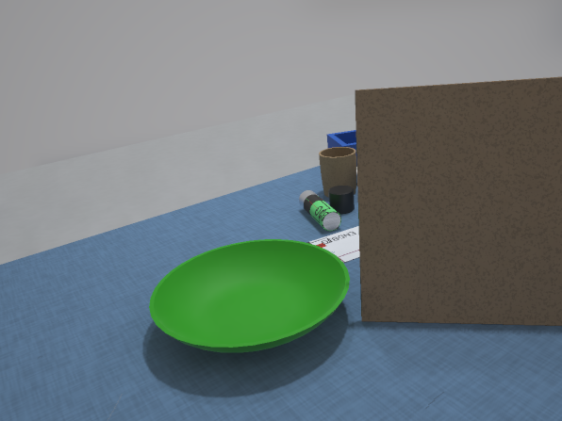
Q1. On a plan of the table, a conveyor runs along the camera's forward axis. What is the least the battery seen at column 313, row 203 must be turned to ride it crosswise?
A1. around 73°

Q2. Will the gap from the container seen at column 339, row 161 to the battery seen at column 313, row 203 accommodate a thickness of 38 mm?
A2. no

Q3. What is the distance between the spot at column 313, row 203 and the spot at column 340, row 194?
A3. around 31 mm

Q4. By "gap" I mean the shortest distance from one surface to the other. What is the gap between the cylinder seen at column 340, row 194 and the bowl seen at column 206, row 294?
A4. around 118 mm

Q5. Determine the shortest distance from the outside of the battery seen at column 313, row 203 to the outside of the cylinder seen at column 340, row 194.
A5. around 6 mm

